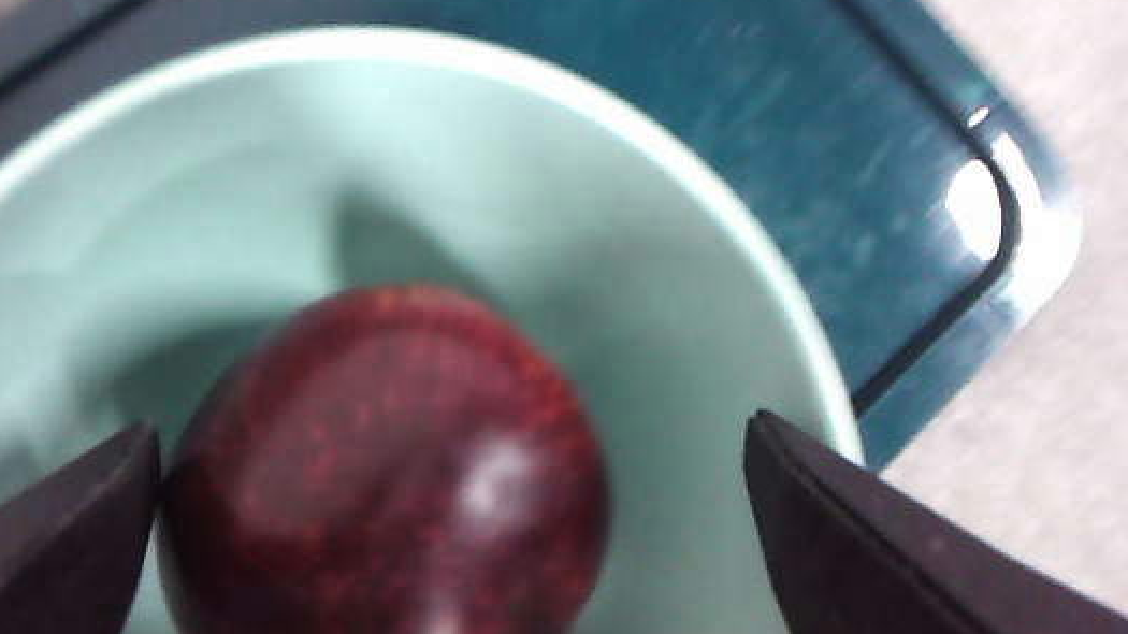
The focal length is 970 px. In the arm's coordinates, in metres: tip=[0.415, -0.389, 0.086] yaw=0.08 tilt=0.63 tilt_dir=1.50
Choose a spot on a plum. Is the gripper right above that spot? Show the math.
Plum: at (383, 501)
Spot straight below the gripper: (464, 444)
Offset right in the image ≈ -0.011 m
Offset up in the image ≈ -0.006 m
Image right, in the arm's axes = (cos(yaw), sin(yaw)) = (cos(0.08), sin(0.08)) = (0.997, 0.080)
Image up, in the arm's axes = (-sin(yaw), cos(yaw)) = (-0.080, 0.997)
Move = offset right × image right + offset up × image up = -0.011 × (0.997, 0.080) + (-0.006) × (-0.080, 0.997) = (-0.010, -0.007) m
Goal = tip + move = (0.415, -0.389) + (-0.010, -0.007) = (0.405, -0.396) m
Distance to move = √((-0.010)² + (-0.007)²) = 0.012 m
Lined up (within 0.02 m)? 0.012 < 0.02, so yes
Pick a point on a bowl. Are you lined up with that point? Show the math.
Bowl: at (656, 252)
Spot straight below the gripper: (464, 444)
Offset right in the image ≈ 0.028 m
Offset up in the image ≈ 0.027 m
Image right, in the arm's axes = (cos(yaw), sin(yaw)) = (cos(0.08), sin(0.08)) = (0.997, 0.080)
Image up, in the arm's axes = (-sin(yaw), cos(yaw)) = (-0.080, 0.997)
Move = offset right × image right + offset up × image up = 0.028 × (0.997, 0.080) + 0.027 × (-0.080, 0.997) = (0.026, 0.029) m
Goal = tip + move = (0.415, -0.389) + (0.026, 0.029) = (0.441, -0.360) m
Distance to move = √(0.026² + 0.029²) = 0.039 m
Lined up (within 0.02 m)? 0.039 ≥ 0.02, so no
